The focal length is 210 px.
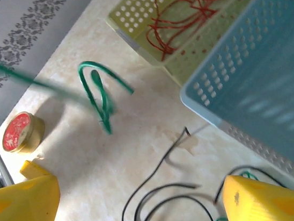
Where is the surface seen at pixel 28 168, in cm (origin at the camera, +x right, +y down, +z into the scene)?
(-25.1, 12.2, 43.9)

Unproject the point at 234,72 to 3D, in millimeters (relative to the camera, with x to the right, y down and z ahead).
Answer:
(125, -54, 304)

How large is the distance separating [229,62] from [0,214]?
287 millimetres

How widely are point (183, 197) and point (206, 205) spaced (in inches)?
1.22

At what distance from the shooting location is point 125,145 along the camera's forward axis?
36.5 centimetres

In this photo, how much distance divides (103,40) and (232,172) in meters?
0.423

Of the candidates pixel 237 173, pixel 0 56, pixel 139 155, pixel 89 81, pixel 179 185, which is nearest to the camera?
pixel 237 173

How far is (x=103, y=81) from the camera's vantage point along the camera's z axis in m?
0.460

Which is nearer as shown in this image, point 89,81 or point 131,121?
point 131,121

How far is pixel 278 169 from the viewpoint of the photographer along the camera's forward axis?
0.590 feet

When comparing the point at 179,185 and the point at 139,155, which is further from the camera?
the point at 139,155

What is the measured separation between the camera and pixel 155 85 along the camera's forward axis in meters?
0.388

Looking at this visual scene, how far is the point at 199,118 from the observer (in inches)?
12.64

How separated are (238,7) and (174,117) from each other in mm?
180

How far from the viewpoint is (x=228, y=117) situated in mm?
298

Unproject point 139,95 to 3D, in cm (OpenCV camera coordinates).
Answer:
(-1.5, -2.7, 39.6)

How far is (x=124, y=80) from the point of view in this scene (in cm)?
43.0

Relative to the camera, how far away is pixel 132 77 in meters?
0.423

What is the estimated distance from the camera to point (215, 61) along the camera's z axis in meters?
0.264

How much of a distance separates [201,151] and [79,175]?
0.743ft

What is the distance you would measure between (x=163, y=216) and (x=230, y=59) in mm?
229

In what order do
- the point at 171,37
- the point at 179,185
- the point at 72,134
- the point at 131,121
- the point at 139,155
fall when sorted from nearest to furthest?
the point at 179,185 → the point at 139,155 → the point at 131,121 → the point at 171,37 → the point at 72,134
